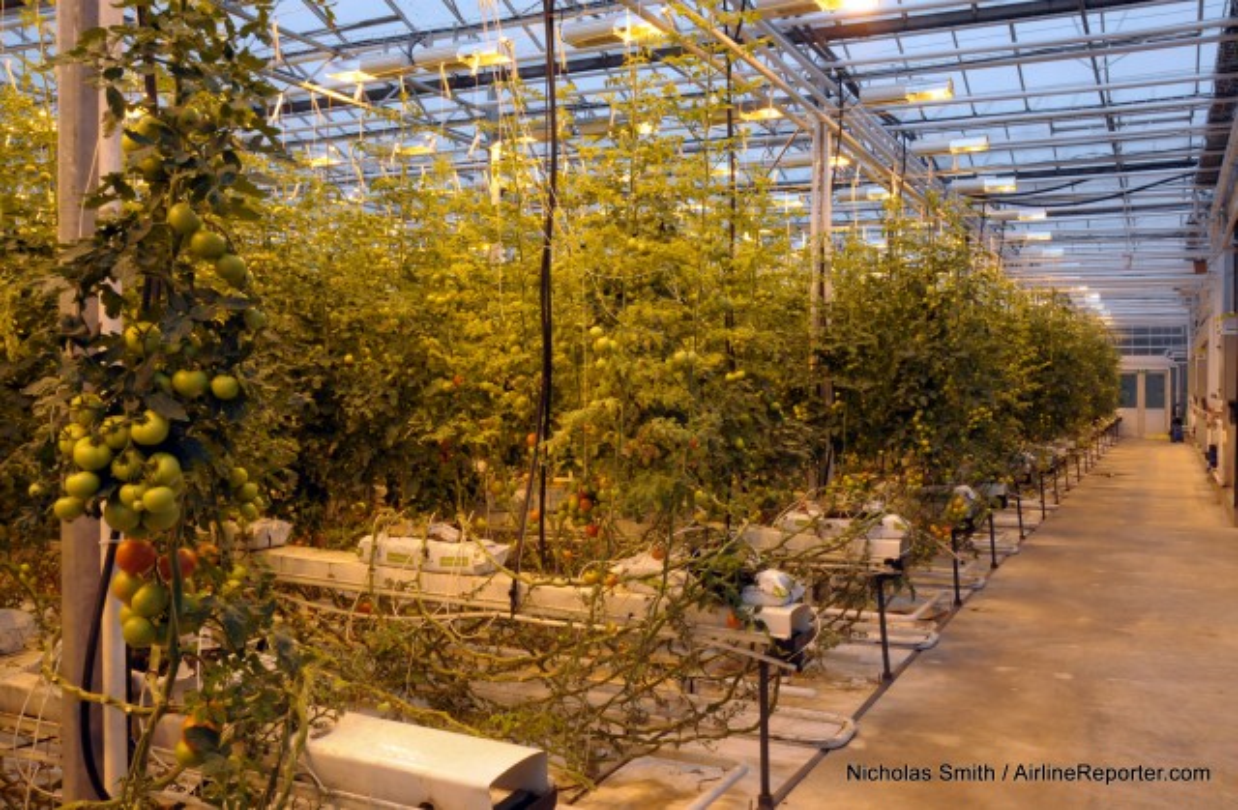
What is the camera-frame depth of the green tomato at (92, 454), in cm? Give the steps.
Opposite edges: (72, 454), (112, 454)
Actual span across the view: about 5.0 cm
Span in the image = 112 - 72 = 40 px
Focal length: about 1100 px
Depth = focal length * actual span / span in the image = 1100 * 5.0 / 40 = 137.5 cm
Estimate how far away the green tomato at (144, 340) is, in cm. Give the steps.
Opposite edges: (122, 336), (161, 336)
Actual span across the view: about 5.1 cm
Span in the image = 161 - 122 = 39 px
Depth = focal length * actual span / span in the image = 1100 * 5.1 / 39 = 143.8 cm
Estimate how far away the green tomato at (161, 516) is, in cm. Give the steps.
Opposite edges: (143, 523), (180, 511)
Actual span across the view: about 4.9 cm
Span in the image = sqrt((180 - 143)^2 + (523 - 511)^2) = 39 px
Depth = focal length * actual span / span in the image = 1100 * 4.9 / 39 = 138.2 cm
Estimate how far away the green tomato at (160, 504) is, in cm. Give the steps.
Opposite edges: (160, 486), (160, 528)
Actual span across the view: about 5.1 cm
Span in the image = 528 - 486 = 42 px
Depth = focal length * actual span / span in the image = 1100 * 5.1 / 42 = 133.6 cm
